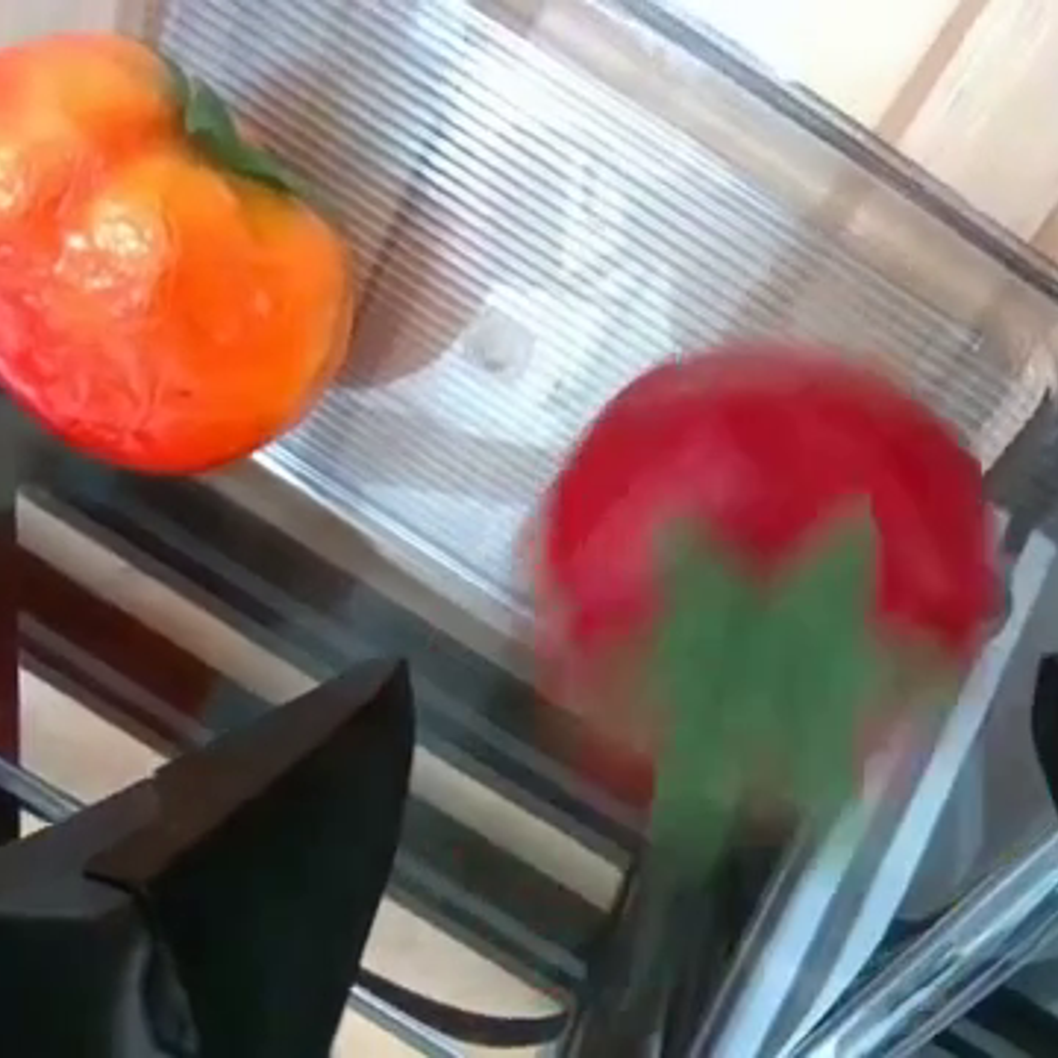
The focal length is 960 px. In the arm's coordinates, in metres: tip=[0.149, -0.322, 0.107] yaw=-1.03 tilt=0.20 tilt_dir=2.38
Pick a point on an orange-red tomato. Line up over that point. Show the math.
Orange-red tomato: pixel (124, 251)
Spot straight below the gripper: (785, 425)
Error right in the image ≈ -0.106 m
Error up in the image ≈ 0.044 m
Image right, in the arm's axes = (cos(yaw), sin(yaw)) = (cos(-1.03), sin(-1.03)) = (0.515, -0.857)
Image up, in the arm's axes = (-sin(yaw), cos(yaw)) = (0.857, 0.515)
Move = error right · image right + error up · image up = -0.106 · (0.515, -0.857) + 0.044 · (0.857, 0.515) = (-0.017, 0.114) m
New position = tip + move = (0.149, -0.322) + (-0.017, 0.114) = (0.132, -0.208) m
Distance to move = √((-0.017)² + 0.114²) = 0.115 m
Lined up before moving (within 0.02 m)? 0.115 ≥ 0.02, so no
